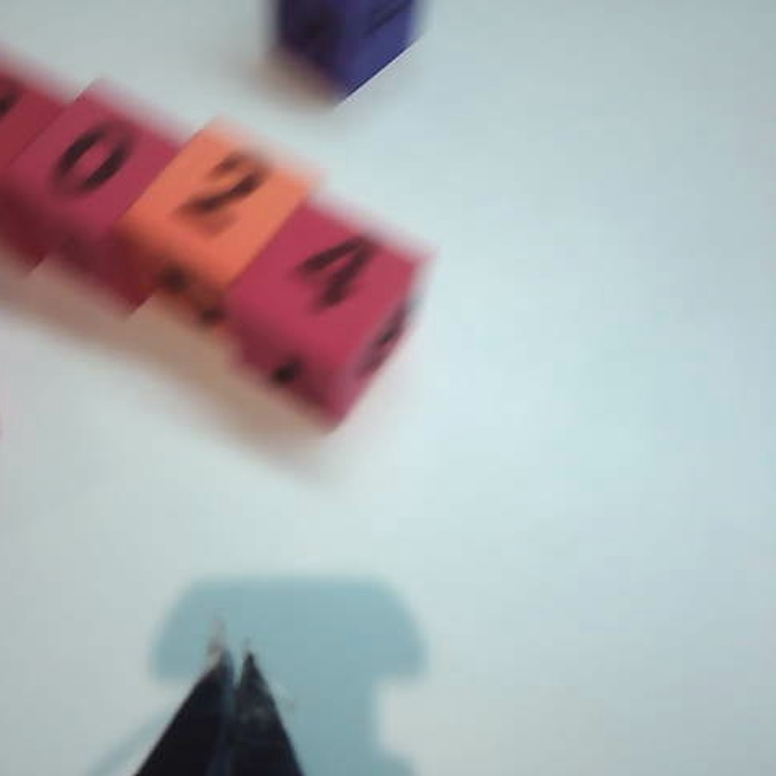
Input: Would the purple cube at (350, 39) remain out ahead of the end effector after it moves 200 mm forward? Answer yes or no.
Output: Yes.
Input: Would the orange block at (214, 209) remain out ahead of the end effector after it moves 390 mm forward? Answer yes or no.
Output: No.
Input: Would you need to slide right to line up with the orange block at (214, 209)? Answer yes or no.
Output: No.
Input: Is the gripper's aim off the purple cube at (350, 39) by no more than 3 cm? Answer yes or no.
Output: No.
